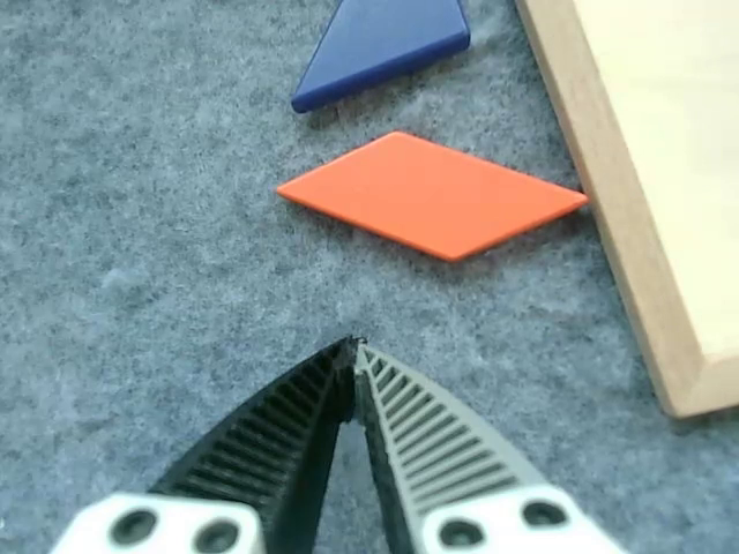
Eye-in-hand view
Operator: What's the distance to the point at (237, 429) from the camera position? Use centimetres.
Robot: 9.5 centimetres
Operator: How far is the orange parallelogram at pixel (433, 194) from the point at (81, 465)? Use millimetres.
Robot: 121 millimetres
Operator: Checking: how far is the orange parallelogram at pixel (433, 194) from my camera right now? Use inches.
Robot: 4.9 inches
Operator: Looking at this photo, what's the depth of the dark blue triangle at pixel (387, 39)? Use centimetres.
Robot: 12.8 centimetres
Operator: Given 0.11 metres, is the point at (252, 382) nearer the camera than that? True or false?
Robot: false
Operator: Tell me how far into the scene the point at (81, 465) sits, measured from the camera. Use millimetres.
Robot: 145 millimetres
